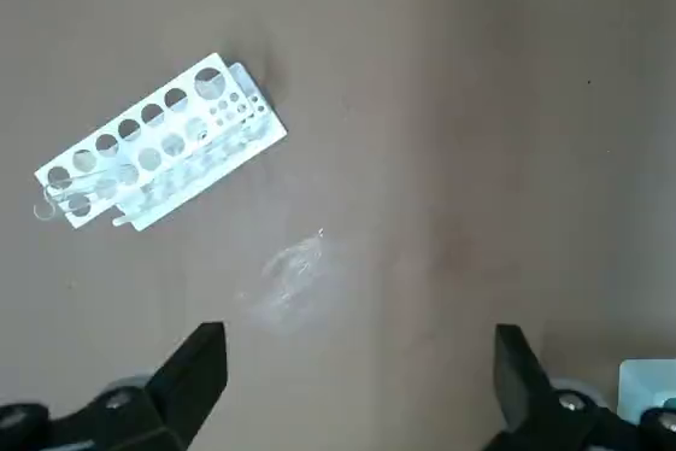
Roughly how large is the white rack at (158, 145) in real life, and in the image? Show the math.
Actual size ≈ 24.1 cm
Opposite edges: (65, 216), (259, 88)
Size in the image = sqrt((259 - 65)^2 + (216 - 88)^2) = 232 px
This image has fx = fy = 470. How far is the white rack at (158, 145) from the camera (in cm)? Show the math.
Depth = focal length * actual size / size in the image = 470 * 24.1 / 232 = 48.8 cm
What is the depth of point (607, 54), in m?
0.562
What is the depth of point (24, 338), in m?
0.590
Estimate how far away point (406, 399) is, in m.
0.615
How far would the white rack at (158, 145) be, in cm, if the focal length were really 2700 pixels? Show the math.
Depth = focal length * actual size / size in the image = 2700 * 24.1 / 232 = 280.5 cm
